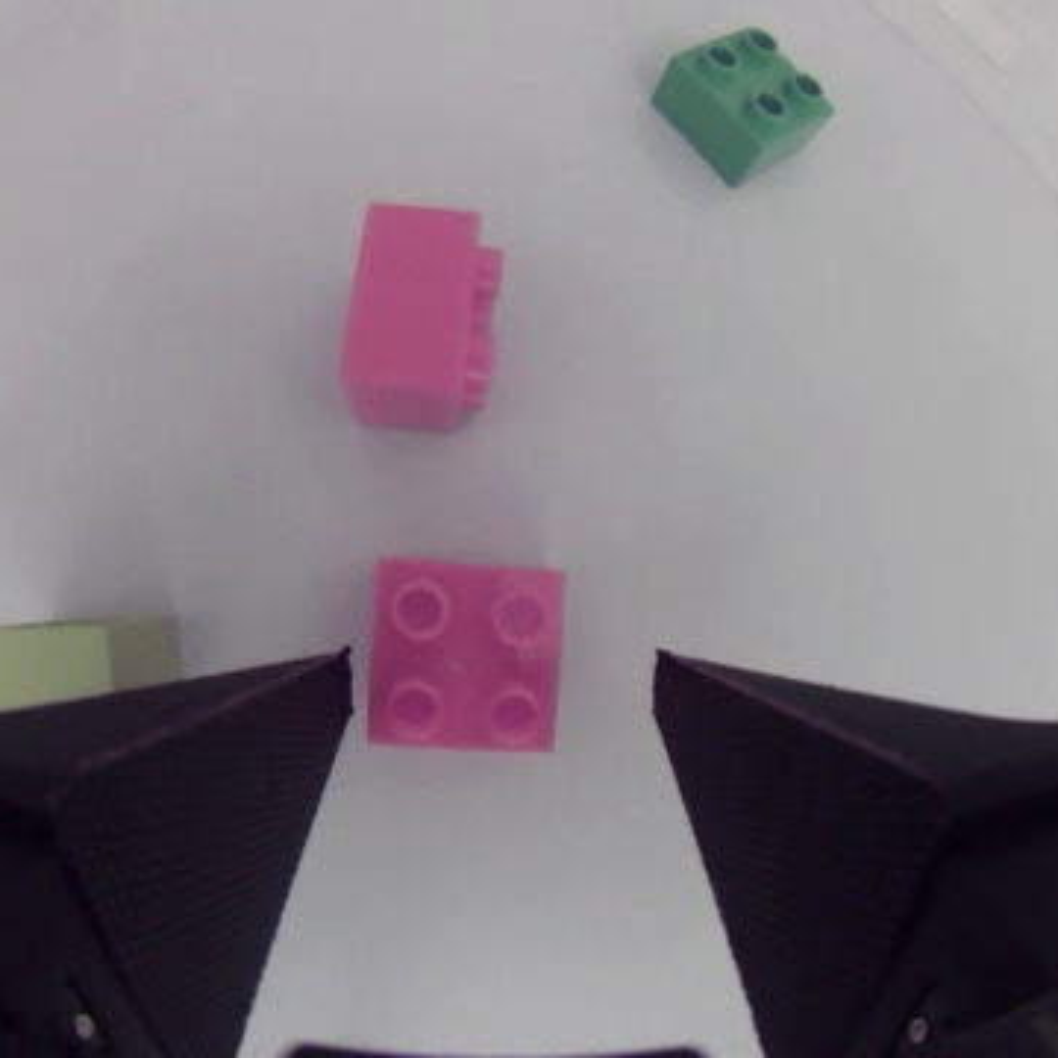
1.4 centimetres: is the pink brick @ (465,653) wider than that?
Yes
quick check: the green brick @ (747,98) or the olive brick @ (77,659) closer to cam?
The olive brick
